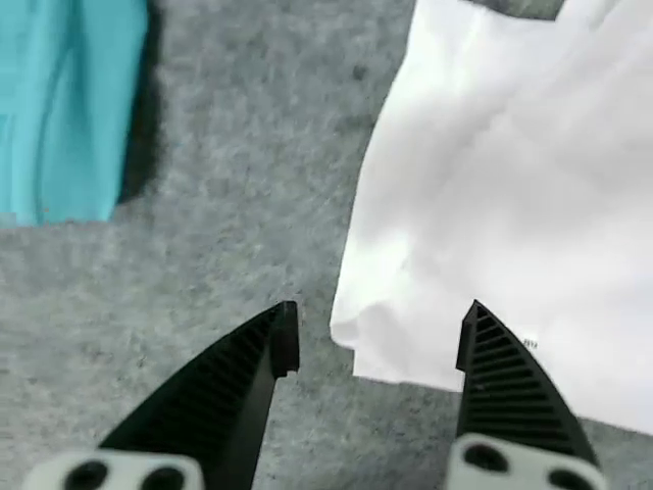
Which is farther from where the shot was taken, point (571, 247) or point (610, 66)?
point (571, 247)

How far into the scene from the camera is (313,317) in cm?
17.3

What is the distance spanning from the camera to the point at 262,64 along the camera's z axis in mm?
126

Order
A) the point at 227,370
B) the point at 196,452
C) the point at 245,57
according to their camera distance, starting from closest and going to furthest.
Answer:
the point at 196,452 → the point at 227,370 → the point at 245,57

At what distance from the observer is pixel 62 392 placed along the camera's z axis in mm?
197

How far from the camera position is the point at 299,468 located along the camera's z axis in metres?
0.223

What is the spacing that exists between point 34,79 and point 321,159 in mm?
76

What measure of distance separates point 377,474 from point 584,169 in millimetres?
166

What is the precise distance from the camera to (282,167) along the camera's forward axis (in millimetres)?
141

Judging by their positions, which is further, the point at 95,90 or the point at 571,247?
the point at 571,247

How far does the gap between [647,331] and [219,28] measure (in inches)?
6.98

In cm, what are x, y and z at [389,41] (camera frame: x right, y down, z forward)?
(2.0, -5.3, 12.5)

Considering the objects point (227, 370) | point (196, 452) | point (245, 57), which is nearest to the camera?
point (196, 452)

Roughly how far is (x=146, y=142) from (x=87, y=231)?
4.0 centimetres

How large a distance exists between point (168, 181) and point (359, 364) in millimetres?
101

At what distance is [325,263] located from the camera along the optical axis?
16.0cm

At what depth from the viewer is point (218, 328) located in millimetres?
175

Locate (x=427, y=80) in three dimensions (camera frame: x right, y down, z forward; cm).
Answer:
(3.3, -4.7, 13.5)

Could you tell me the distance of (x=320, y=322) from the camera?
174 mm

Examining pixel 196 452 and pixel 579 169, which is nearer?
pixel 196 452

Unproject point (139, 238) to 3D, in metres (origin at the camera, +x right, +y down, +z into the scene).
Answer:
(-0.058, -0.001, 0.155)

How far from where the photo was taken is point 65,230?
0.153 m

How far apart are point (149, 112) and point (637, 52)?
0.462 feet
